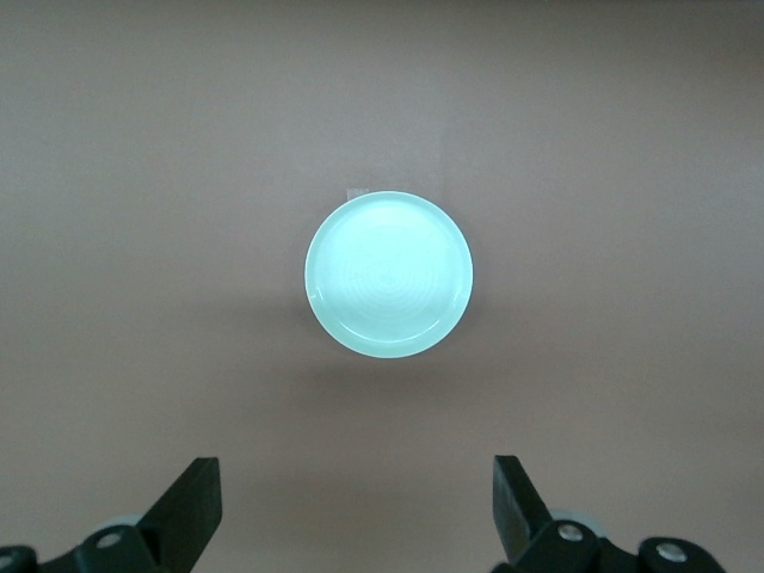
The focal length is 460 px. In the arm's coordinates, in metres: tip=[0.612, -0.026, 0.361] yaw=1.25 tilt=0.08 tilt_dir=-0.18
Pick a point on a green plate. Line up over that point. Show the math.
Green plate: at (389, 273)
Going straight down, the gripper lands at: (373, 293)
Error right in the image ≈ 0.019 m
Error up in the image ≈ 0.021 m
Image right, in the arm's axes = (cos(yaw), sin(yaw)) = (cos(1.25), sin(1.25)) = (0.315, 0.949)
Image up, in the arm's axes = (-sin(yaw), cos(yaw)) = (-0.949, 0.315)
Move = error right × image right + error up × image up = 0.019 × (0.315, 0.949) + 0.021 × (-0.949, 0.315) = (-0.014, 0.025) m
New position = tip + move = (0.612, -0.026) + (-0.014, 0.025) = (0.598, -0.001) m
Distance to move = √((-0.014)² + 0.025²) = 0.029 m
Lined up before the move (within 0.02 m)? 0.029 ≥ 0.02, so no
